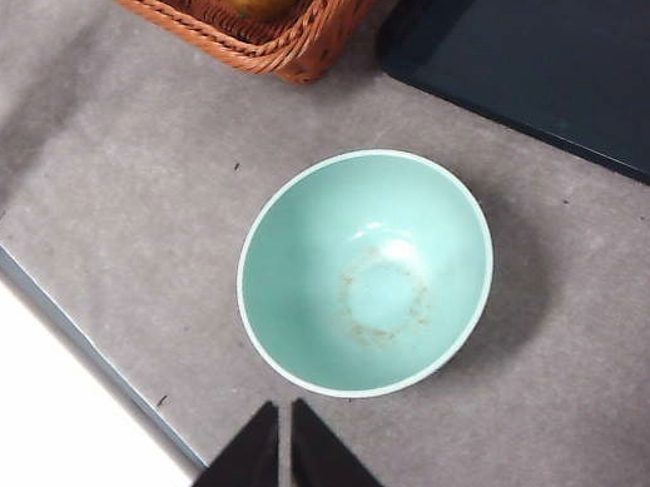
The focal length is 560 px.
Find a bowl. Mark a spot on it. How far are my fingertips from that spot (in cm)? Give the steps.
Where the fingertips would meet: at (286, 419), depth ~ 12.3 cm
Bowl: at (365, 279), depth ~ 31.5 cm
Forward = object depth - fingertip depth = 31.5 - 12.3 = 19.2 cm
Right of the fingertips ~ 4.5 cm
Down from the fingertips ~ -3.2 cm
Straight-line distance = sqrt(forward**2 + right**2 + down**2) = sqrt(19.2**2 + 4.5**2 + (-3.2)**2) = 20.0 cm
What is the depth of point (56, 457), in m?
0.359
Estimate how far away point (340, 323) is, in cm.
31.2
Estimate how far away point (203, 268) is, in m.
0.360
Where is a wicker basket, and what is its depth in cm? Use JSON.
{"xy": [294, 46], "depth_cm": 30.5}
